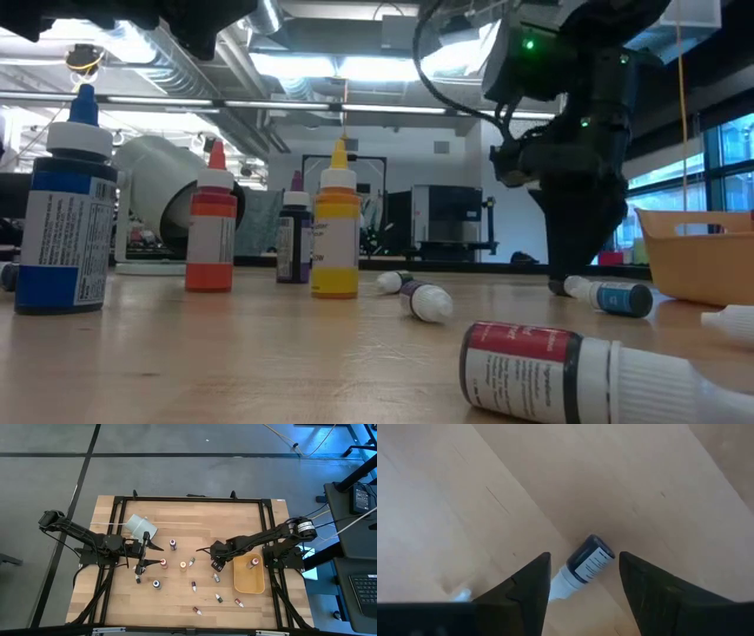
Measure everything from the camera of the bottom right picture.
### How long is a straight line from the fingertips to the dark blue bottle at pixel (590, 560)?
Estimated at 0.7 centimeters.

